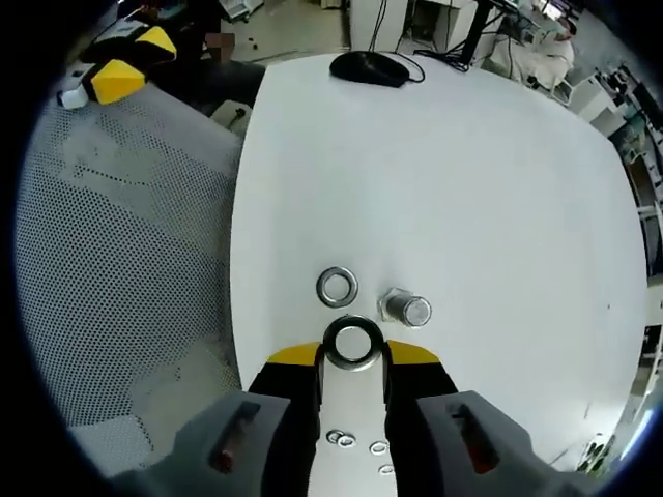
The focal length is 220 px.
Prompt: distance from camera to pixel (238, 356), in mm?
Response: I'd estimate 178 mm.

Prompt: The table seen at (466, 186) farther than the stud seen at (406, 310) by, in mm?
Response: Estimated 87 mm.

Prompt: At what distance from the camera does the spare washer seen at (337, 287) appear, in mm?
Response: About 190 mm.

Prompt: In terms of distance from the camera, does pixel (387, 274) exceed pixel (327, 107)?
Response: no

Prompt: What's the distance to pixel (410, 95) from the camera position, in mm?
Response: Around 237 mm.

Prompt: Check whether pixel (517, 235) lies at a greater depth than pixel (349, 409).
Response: yes

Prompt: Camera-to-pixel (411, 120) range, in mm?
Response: Its depth is about 226 mm.

